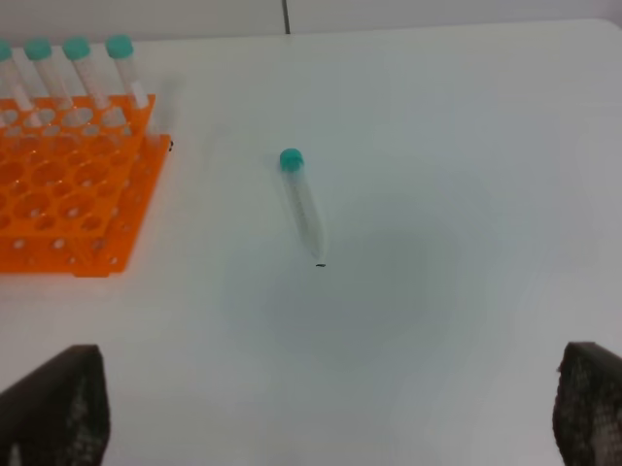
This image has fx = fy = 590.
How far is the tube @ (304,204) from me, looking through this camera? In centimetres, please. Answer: 50.8 centimeters.
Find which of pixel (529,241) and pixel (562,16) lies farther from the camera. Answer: Pixel (562,16).
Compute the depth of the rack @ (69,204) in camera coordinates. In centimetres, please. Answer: 45.3 centimeters.
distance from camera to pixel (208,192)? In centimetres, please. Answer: 52.3 centimeters.
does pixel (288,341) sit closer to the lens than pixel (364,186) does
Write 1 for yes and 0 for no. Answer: 1
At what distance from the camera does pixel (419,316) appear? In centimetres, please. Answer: 43.1 centimeters.
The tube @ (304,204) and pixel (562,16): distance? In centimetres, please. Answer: 38.9 centimeters.
